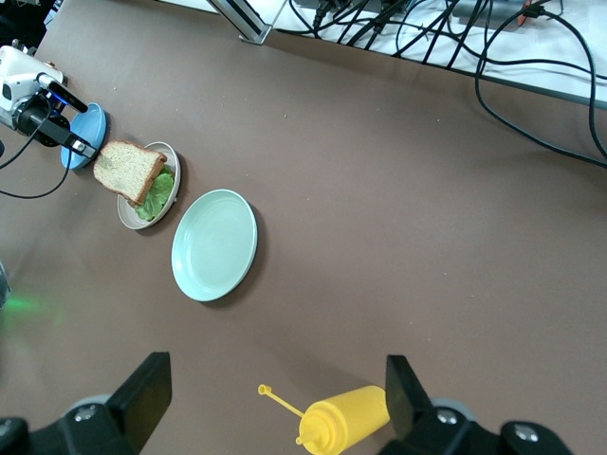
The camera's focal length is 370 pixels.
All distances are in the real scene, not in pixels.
Point [587, 76] and point [428, 301] are 12.7 inches apart.
The camera sees point [587, 76] at a depth of 16.7 inches.
From the viewpoint of this photo, point [362, 299] is 19.6 inches away.
Relative to the camera, point [17, 289] sits at a depth of 41.2 inches.
Between point [466, 122] and point [139, 136], the object deeper in the scene is point [139, 136].
Seen from the camera, point [428, 301] lies at a depth of 17.8 inches.
Point [573, 229] sits 15.5 inches from the camera.
